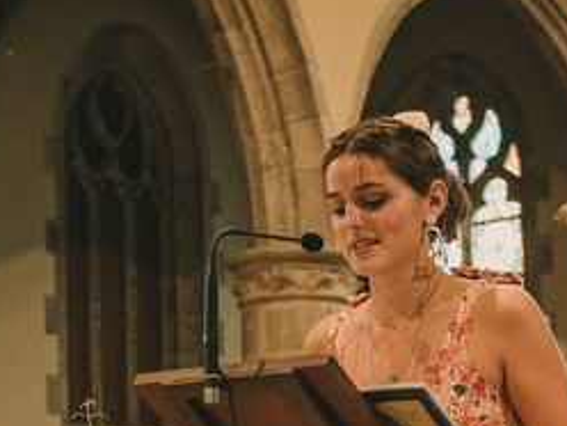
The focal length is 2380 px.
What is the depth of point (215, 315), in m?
3.324
